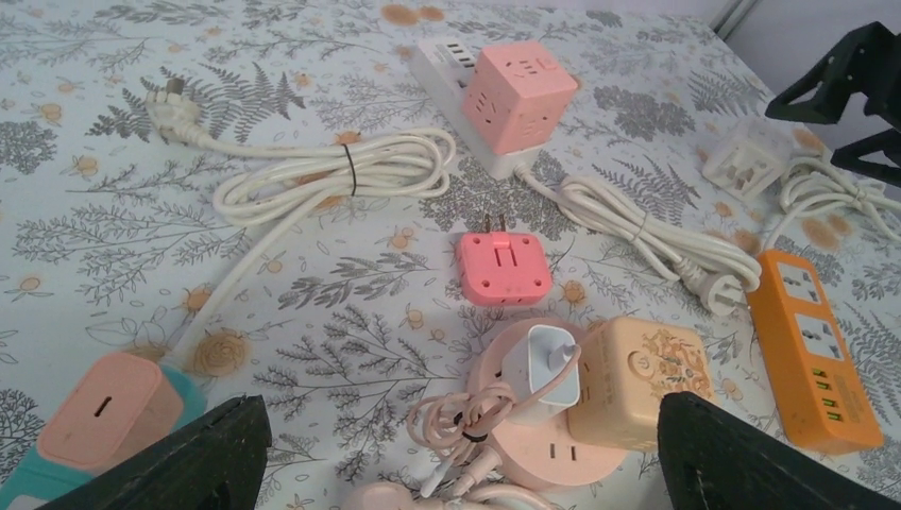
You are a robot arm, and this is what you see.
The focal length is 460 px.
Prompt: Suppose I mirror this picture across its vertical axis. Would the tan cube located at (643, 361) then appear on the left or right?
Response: left

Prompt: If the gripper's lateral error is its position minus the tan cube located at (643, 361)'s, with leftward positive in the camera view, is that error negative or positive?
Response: positive

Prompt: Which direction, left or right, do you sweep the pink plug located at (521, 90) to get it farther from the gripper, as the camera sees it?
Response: right

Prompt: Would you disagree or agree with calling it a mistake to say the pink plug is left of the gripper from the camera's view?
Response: agree

